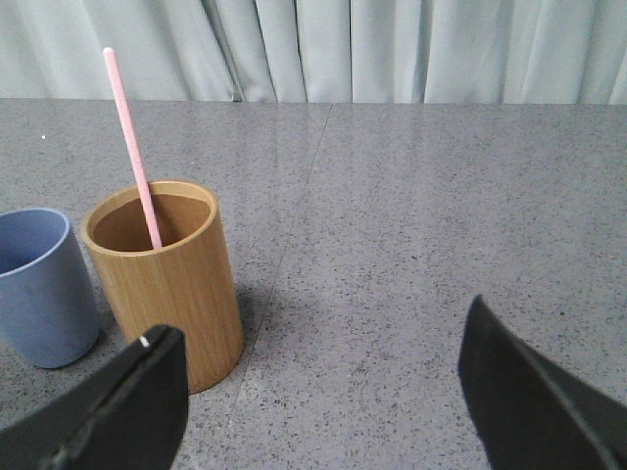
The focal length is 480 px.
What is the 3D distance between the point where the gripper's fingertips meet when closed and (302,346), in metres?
0.264

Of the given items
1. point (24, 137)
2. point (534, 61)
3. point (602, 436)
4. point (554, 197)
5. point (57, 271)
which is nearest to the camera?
point (602, 436)

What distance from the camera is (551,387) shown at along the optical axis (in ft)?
0.263

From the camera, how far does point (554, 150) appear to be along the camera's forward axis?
593 millimetres

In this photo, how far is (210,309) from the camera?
12.25 inches

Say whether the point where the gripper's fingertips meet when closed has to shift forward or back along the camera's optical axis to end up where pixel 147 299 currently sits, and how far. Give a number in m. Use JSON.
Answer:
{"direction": "forward", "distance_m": 0.170}

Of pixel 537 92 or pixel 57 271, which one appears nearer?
pixel 57 271

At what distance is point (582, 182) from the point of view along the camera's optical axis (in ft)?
1.747

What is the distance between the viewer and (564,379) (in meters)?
0.083

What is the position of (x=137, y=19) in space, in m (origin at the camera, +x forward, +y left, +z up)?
(0.725, 0.257, 0.305)

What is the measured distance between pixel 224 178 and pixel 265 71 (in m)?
0.242

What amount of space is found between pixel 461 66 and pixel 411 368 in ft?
1.627

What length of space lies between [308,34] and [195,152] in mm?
238

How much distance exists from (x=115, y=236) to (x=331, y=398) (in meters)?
0.183

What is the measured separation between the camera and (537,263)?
17.01 inches

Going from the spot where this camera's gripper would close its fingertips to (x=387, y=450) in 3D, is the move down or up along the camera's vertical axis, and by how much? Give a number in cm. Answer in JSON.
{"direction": "down", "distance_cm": 11.0}

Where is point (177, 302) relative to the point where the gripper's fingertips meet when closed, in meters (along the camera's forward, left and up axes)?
(0.176, 0.083, -0.016)

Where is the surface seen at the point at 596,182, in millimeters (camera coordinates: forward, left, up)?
(531, -312, 45)

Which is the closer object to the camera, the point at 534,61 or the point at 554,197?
the point at 554,197

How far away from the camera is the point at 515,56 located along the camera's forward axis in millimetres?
679

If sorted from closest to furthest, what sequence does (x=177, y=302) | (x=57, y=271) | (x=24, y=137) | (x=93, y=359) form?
(x=177, y=302) → (x=57, y=271) → (x=93, y=359) → (x=24, y=137)

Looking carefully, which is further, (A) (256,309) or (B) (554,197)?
(B) (554,197)

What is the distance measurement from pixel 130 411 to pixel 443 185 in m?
0.499

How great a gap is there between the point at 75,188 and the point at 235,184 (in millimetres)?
194

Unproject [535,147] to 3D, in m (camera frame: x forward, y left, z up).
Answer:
(0.600, -0.278, 0.094)

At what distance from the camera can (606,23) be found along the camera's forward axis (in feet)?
2.070

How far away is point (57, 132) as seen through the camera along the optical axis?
2.353ft
